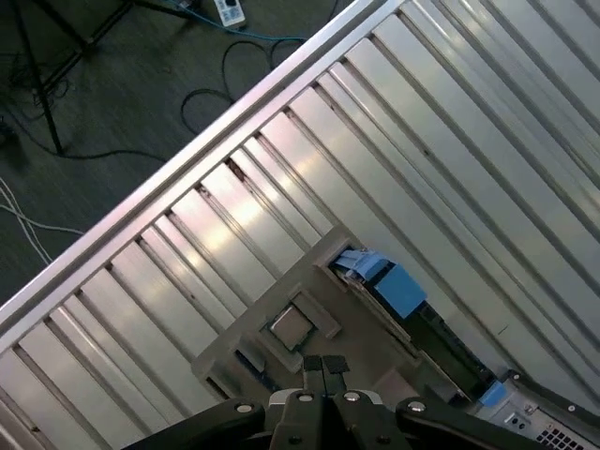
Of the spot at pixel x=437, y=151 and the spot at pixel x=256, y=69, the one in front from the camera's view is the spot at pixel x=437, y=151.
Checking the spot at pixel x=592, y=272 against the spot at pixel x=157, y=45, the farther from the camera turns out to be the spot at pixel x=157, y=45.
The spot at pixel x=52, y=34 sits 1183 mm from the camera.
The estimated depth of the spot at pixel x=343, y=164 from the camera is 384 mm.
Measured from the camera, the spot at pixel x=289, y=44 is 1244 mm away.
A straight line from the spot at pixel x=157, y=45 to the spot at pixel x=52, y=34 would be 331 mm long.
